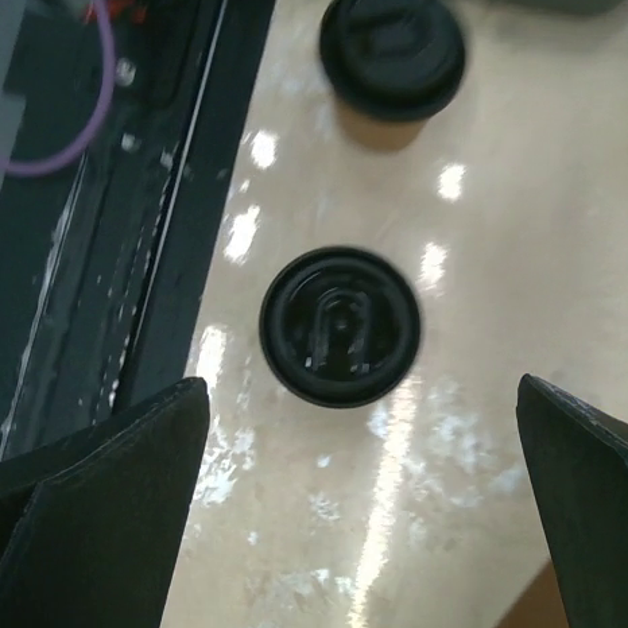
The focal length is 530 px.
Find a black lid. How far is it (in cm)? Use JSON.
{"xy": [392, 53], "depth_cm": 29.5}
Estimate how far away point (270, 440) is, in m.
0.37
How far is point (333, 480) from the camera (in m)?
0.37
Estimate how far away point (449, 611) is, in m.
0.37
